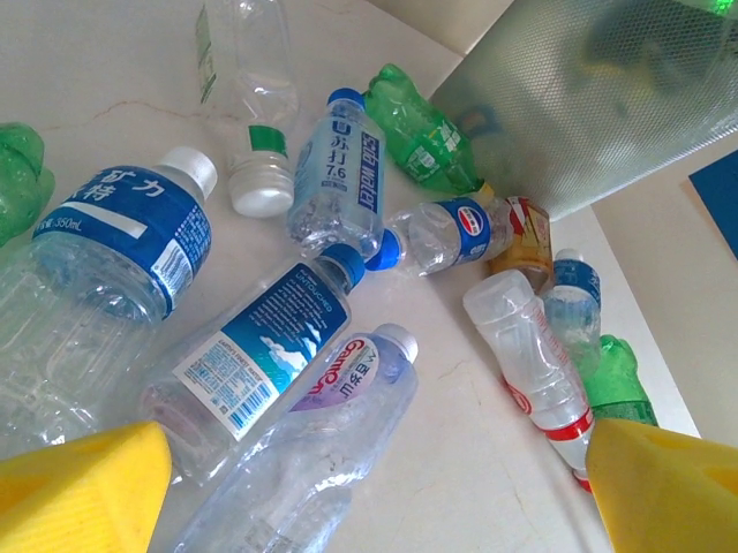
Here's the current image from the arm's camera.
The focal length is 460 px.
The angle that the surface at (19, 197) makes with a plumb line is 45 deg.
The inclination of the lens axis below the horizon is 43 deg.
